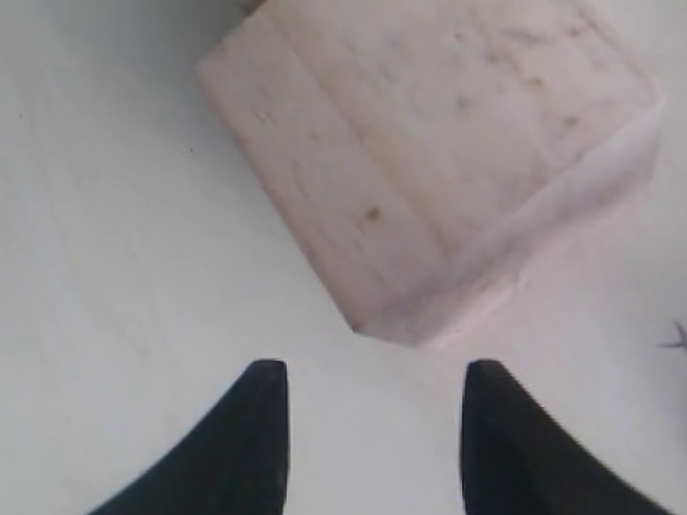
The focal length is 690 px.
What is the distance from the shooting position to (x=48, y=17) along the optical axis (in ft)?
0.769

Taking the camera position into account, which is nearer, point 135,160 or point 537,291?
point 537,291

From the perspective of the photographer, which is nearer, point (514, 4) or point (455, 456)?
point (514, 4)

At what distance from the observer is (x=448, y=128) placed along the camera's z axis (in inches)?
4.36

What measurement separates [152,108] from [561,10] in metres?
0.139

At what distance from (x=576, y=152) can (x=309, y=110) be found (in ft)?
0.151

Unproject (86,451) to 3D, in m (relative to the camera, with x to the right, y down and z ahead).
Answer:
(-0.071, 0.053, 0.199)

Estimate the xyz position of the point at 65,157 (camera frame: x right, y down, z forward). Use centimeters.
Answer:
(-8.7, -3.1, 22.0)

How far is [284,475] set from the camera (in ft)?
0.375

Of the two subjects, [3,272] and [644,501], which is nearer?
[644,501]

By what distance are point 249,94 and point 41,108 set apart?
13.1 cm

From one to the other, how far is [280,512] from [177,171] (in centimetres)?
11.8

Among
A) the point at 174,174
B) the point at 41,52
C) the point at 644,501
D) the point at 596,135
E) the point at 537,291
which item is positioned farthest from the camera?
the point at 41,52

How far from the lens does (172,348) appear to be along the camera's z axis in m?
0.195

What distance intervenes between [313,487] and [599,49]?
0.121m

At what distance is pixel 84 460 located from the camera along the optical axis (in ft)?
0.652

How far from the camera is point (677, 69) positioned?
157mm

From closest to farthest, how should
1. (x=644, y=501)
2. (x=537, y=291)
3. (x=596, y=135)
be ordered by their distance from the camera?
1. (x=644, y=501)
2. (x=596, y=135)
3. (x=537, y=291)

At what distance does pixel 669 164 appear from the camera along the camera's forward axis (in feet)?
0.506

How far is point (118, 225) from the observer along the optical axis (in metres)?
0.208

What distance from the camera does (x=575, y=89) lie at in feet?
0.344

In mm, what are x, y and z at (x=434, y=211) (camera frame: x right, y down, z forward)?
(15, -7, 109)

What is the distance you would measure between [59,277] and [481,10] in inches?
6.09
